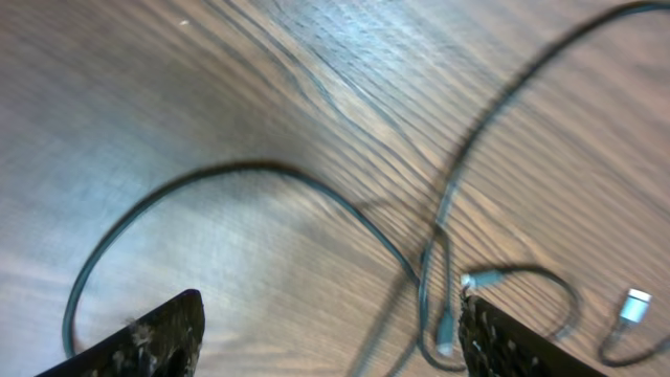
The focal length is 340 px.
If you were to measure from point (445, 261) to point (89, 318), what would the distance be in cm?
21.9

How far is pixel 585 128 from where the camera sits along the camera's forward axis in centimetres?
20.6

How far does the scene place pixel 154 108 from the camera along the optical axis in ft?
0.487

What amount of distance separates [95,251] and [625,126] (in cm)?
31.7

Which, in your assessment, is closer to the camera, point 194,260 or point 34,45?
point 34,45

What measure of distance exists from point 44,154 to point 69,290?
0.078 meters

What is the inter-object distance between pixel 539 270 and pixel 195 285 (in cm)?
24.6

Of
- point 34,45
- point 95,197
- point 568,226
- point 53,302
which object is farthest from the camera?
point 568,226

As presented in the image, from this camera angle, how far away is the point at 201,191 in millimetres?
171

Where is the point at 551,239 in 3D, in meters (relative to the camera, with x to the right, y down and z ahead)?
(0.156, 0.036, 0.245)

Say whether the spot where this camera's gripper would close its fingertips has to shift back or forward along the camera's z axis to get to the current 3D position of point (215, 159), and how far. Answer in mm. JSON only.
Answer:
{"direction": "forward", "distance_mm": 70}

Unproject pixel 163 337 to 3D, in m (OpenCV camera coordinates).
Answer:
(-0.038, 0.032, 0.074)

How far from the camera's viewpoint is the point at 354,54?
157mm

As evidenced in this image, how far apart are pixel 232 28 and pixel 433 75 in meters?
0.097

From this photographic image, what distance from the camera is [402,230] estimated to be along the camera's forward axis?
21.1cm

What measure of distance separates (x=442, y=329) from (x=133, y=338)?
0.248 meters

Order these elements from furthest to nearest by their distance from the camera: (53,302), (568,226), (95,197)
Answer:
(568,226) → (53,302) → (95,197)

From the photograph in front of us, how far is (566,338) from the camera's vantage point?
314mm

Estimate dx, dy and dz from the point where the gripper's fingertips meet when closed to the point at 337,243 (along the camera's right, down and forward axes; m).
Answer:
(0.002, -0.001, 0.109)

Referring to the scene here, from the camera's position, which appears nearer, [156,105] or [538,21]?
[156,105]

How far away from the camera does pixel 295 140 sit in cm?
17.0

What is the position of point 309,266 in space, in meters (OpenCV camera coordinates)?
(-0.016, 0.047, 0.208)

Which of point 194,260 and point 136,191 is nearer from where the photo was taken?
point 136,191

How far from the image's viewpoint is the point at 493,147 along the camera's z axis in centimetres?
19.8

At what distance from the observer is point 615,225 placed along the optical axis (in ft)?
0.834

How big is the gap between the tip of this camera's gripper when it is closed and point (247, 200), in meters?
0.099

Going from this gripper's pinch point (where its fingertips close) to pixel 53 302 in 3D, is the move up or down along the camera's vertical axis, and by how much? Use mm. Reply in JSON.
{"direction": "down", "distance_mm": 27}
